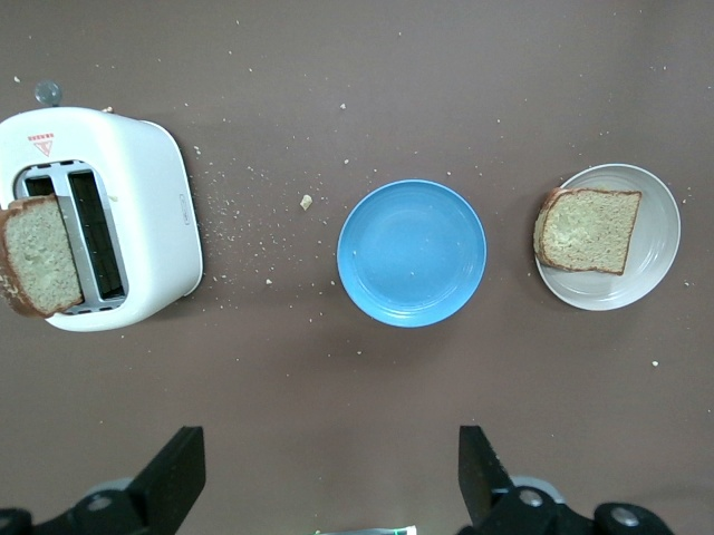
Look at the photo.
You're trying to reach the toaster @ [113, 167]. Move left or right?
From what I can see, left.
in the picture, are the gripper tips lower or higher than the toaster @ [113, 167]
In the picture, the gripper tips appear lower than the toaster @ [113, 167].
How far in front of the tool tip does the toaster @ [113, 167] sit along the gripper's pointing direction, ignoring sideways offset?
About 25.8 centimetres along the axis.
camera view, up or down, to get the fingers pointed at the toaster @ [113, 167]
Up from the camera's view.
